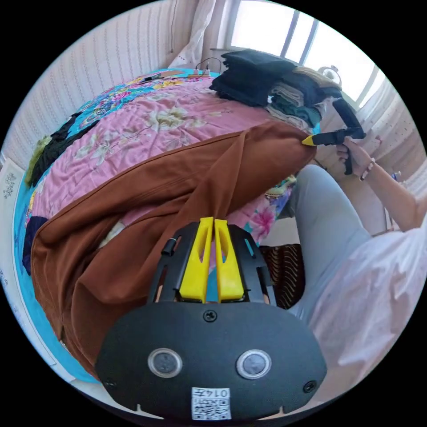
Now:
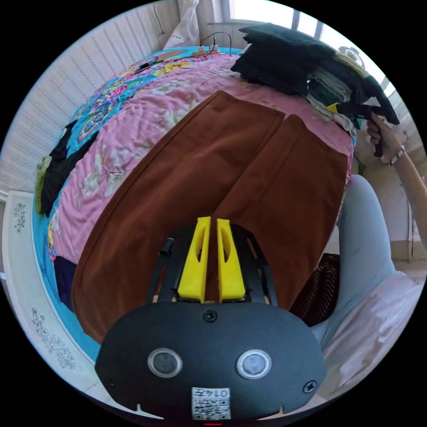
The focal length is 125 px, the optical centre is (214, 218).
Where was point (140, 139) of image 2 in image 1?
[129, 126]
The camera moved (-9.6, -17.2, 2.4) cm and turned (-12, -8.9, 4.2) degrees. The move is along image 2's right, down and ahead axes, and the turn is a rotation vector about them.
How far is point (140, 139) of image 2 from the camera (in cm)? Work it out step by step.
Match in image 1: (129, 126)
Lens distortion: too large to triangulate
Depth ~ 29.2 cm
